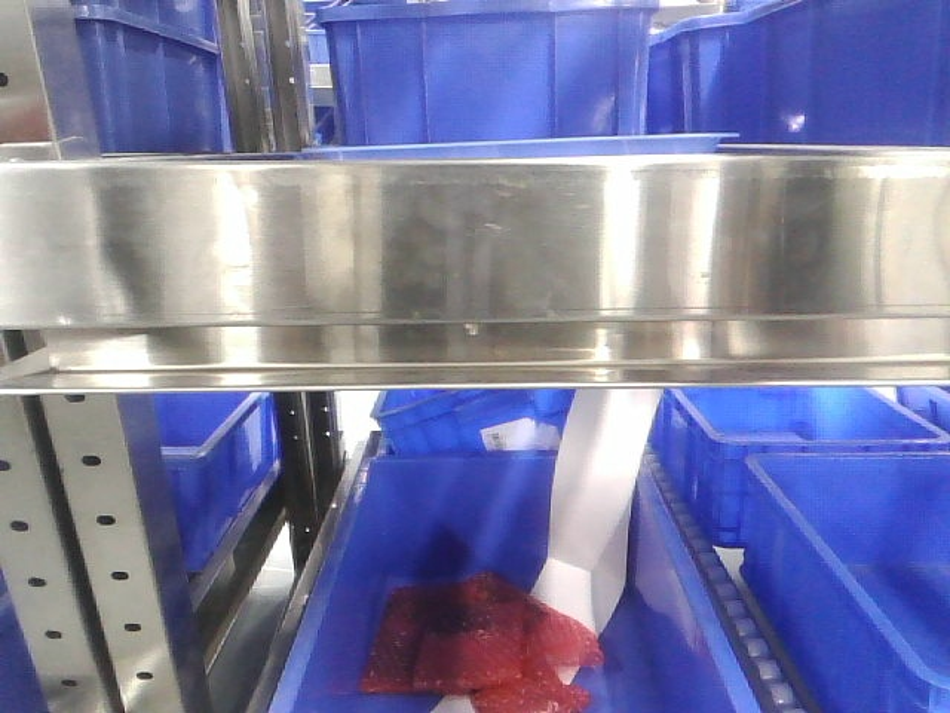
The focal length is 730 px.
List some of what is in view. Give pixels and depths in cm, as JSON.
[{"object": "blue plastic tray", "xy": [637, 141], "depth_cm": 53.7}, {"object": "stainless steel shelf rail", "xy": [453, 269], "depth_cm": 31.2}]
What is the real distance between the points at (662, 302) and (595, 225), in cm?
4.4
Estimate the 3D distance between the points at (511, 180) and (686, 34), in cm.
69.7
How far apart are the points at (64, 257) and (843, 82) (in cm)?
66.2
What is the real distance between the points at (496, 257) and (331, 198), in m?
0.07
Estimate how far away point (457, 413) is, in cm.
95.0
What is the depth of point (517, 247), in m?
0.31
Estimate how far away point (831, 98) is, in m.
0.68
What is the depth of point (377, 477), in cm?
92.7
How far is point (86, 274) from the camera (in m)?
0.31
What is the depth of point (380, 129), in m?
0.79
